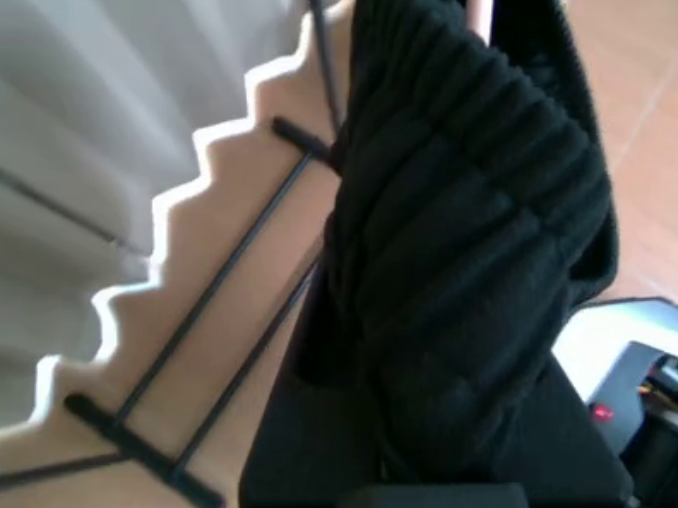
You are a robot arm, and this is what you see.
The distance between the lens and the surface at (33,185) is 0.93 meters.
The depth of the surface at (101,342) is 1.30 meters.
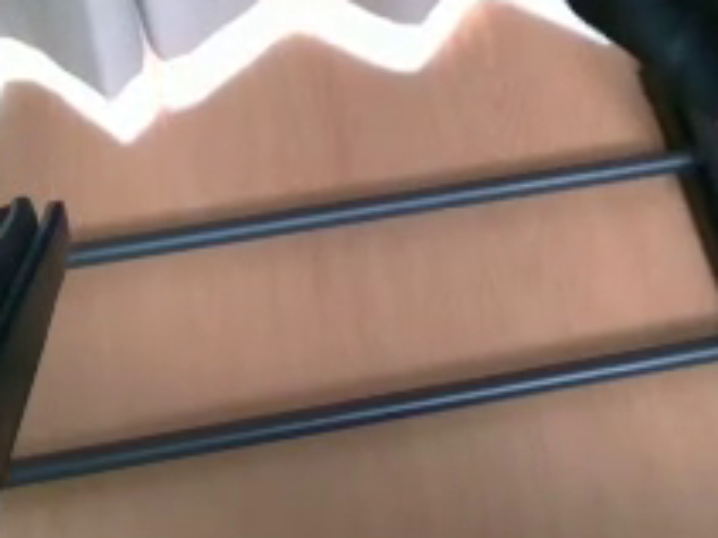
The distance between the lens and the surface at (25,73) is 0.99 meters.
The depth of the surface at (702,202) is 0.92 meters.
